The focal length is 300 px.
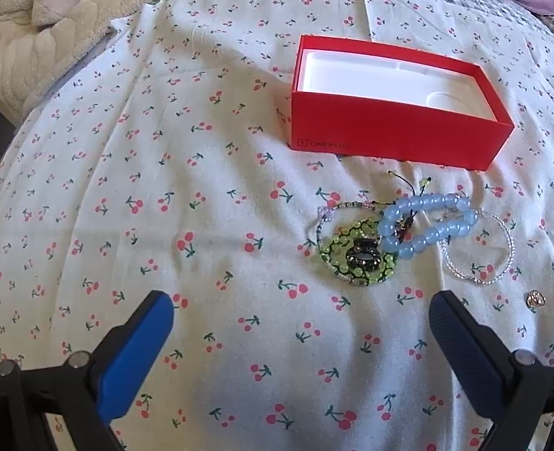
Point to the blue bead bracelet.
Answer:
(429, 224)

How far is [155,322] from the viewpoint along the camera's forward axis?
0.096m

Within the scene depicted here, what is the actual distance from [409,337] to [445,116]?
152 mm

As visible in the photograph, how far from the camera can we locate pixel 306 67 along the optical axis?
226 millimetres

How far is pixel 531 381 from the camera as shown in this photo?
4.8 cm

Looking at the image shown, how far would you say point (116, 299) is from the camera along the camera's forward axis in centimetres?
19.0

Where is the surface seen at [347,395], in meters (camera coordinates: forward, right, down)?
(0.153, 0.039, 0.100)

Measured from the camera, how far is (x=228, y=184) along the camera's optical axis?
222 mm

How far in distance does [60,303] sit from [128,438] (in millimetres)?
119

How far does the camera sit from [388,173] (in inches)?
8.65

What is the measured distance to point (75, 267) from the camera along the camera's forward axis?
0.208 meters

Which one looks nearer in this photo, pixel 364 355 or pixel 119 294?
pixel 364 355

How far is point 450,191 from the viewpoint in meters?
0.213

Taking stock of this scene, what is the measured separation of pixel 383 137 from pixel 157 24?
369mm

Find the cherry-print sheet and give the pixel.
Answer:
(125,204)

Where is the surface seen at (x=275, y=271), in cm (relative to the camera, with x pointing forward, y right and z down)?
(19.1, -0.1, 2.9)

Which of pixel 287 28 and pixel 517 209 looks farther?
pixel 287 28

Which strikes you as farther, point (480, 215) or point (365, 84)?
point (365, 84)

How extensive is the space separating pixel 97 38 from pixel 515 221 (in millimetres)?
591
